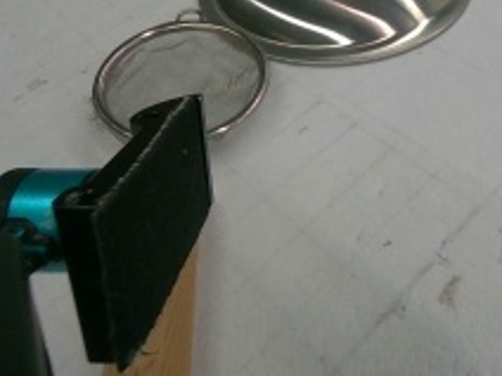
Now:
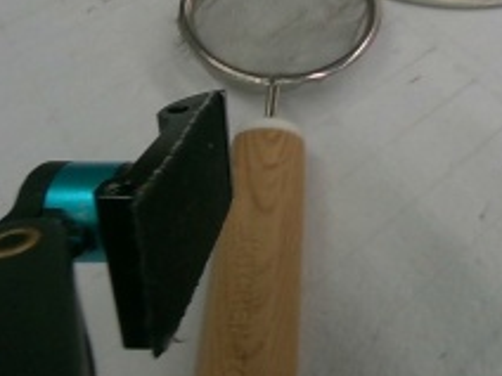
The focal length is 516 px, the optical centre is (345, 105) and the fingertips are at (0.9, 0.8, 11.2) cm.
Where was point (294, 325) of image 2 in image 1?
[189, 345]
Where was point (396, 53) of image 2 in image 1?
[287, 108]
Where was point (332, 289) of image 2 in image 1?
[228, 314]
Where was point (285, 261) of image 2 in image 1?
[180, 292]
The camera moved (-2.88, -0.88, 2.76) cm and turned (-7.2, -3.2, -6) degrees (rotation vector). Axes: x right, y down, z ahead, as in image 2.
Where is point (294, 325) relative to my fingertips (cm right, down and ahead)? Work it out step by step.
Same point in image 1: (189, 345)
Lens distortion: small
Without the rotation = (189, 345) rotated by (7.2, 3.2, 6) degrees = (207, 252)
Parallax in x = 207 - 294 = -87 px
Pixels from centre = 207 - 345 = -138 px
Depth = (focal length * move right - pixels from centre * move ahead) / parallax = (516 * (-2.88) - (-138) * 2.76) / (-87) = (-1486.08 - (-380.88)) / (-87) = -1105.2 / (-87) = 12.7 cm
Right of the camera = (x - centre x) * depth / focal length = (294 - 345) * 12.7 / 516 = -1.3 cm
Down from the camera = (y - centre y) * depth / focal length = (325 - 105) * 12.7 / 516 = 5.4 cm
From the fingertips = (right, down, depth) - fingertips = (-1.3, 5.4, 12.7) - (0.9, 0.8, 11.2) = (-2.2, 4.6, 1.5) cm
If I closed now, would that point be between the fingertips? no
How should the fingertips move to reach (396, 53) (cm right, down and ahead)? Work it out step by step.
Same point in image 1: (287, 108)
Lens distortion: small
Without the rotation = (287, 108) rotated by (7.2, 3.2, 6) degrees = (319, 38)
Parallax in x = 319 - 396 = -77 px
Pixels from centre = 319 - 345 = -26 px
Depth = (focal length * move right - pixels from centre * move ahead) / parallax = (516 * (-2.88) - (-26) * 2.76) / (-77) = (-1486.08 - (-71.76)) / (-77) = -1414.32 / (-77) = 18.4 cm
Right of the camera = (x - centre x) * depth / focal length = (396 - 345) * 18.4 / 516 = 1.8 cm
Down from the camera = (y - centre y) * depth / focal length = (53 - 105) * 18.4 / 516 = -1.9 cm
From the fingertips = (right, down, depth) - fingertips = (1.8, -1.9, 18.4) - (0.9, 0.8, 11.2) = (0.9, -2.7, 7.2) cm
If I closed now, would that point be between the fingertips? no
